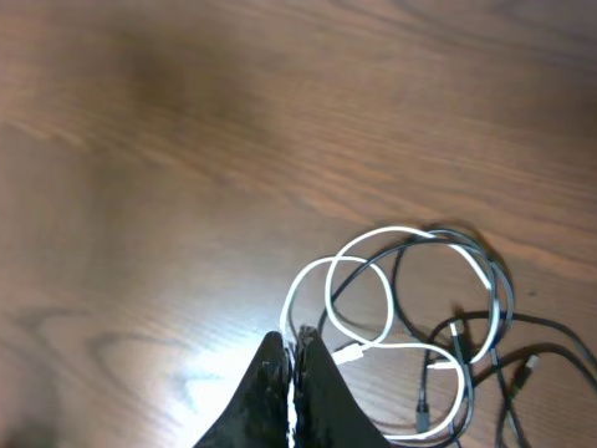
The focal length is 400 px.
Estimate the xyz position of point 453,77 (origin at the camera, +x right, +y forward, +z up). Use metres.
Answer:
(0.155, 0.410, 0.147)

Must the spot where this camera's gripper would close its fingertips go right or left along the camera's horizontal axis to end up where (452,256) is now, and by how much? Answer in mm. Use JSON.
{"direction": "right", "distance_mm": 153}

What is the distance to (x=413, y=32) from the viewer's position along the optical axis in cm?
41.9

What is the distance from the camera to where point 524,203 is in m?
0.390

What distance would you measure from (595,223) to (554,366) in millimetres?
136

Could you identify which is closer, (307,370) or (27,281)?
(307,370)

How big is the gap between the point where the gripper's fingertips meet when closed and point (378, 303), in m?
0.323

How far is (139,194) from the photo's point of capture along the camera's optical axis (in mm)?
454

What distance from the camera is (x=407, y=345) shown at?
0.381 meters

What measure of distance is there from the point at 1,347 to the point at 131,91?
0.346 meters

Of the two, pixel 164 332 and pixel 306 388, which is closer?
pixel 306 388

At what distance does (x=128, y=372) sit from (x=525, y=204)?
0.447 meters

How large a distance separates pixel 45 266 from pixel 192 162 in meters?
0.220

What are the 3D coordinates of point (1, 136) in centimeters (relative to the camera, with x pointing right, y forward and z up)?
(-37.6, 49.1, 11.1)

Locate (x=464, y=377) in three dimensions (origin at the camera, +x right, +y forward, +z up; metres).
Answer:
(0.154, 0.381, -0.143)

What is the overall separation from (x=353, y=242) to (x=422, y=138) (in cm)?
12.4

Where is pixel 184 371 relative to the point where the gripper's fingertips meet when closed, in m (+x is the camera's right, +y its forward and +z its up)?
(-0.119, 0.336, -0.125)

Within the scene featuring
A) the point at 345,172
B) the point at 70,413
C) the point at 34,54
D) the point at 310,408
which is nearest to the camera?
the point at 310,408

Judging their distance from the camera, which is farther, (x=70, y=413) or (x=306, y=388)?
(x=70, y=413)

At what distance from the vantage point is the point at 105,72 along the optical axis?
47.3cm

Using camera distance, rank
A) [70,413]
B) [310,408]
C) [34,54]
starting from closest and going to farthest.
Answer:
[310,408] < [70,413] < [34,54]

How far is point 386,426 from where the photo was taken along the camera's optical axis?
39.4 centimetres

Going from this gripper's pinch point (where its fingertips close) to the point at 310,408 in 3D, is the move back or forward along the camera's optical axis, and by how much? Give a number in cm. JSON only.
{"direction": "back", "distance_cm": 3.3}

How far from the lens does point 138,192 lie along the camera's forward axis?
0.454 metres

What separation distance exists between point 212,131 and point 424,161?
0.751 ft

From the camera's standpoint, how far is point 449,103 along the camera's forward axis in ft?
1.339

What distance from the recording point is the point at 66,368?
45.3 centimetres
